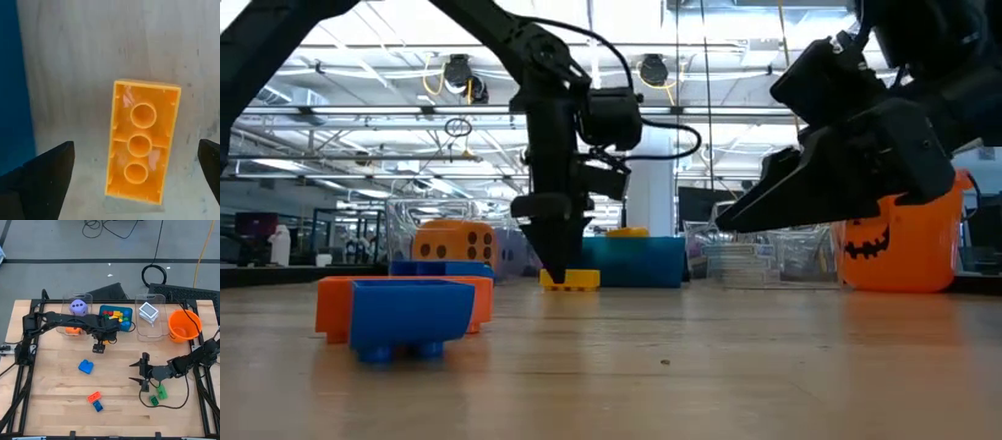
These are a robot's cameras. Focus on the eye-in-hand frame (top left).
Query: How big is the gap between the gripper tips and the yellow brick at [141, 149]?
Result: 0.9 centimeters
